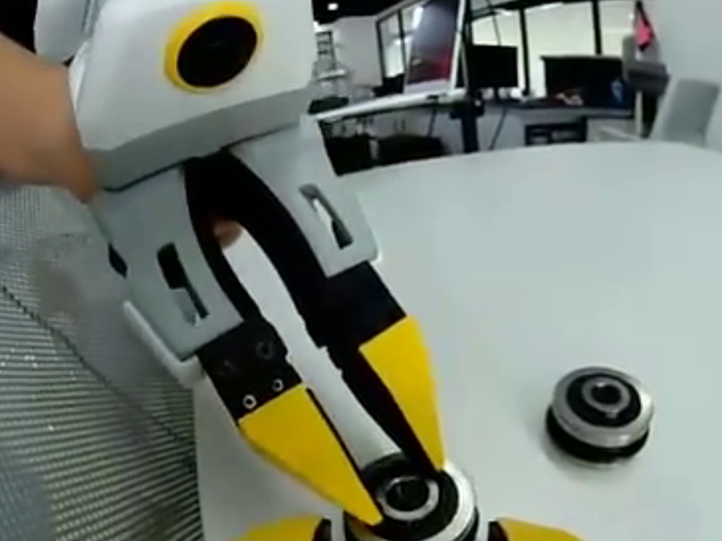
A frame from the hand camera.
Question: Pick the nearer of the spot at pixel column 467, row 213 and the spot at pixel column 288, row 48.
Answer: spot at pixel column 288, row 48

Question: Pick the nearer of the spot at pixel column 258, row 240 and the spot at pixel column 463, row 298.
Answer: spot at pixel column 258, row 240

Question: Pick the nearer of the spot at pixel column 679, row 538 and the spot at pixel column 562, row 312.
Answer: spot at pixel column 679, row 538

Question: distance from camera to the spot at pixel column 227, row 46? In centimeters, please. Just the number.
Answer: 9.7

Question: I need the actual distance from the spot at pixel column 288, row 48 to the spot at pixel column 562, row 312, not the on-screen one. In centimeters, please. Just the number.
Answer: 20.4

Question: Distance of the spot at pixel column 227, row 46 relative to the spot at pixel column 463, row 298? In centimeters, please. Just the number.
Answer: 20.5

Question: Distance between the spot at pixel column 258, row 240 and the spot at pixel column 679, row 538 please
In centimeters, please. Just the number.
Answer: 18.5

